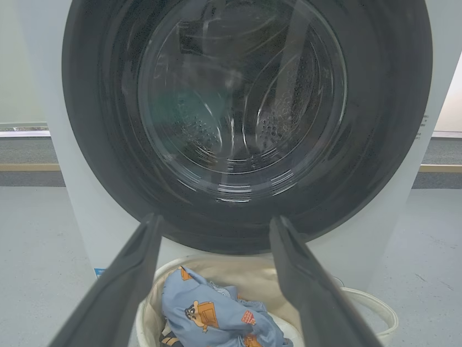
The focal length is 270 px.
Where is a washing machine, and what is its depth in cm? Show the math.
Location: (243, 111)
Opposite edges: (54, 144), (426, 144)
Apparent size = 426 - 54 = 372 px
Actual size ≈ 59.9 cm
Distance from the camera = focal length * actual size / apparent size = 270 * 59.9 / 372 = 43.5 cm
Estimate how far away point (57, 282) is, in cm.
74.4
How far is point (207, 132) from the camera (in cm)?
46.7
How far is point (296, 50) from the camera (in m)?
0.377
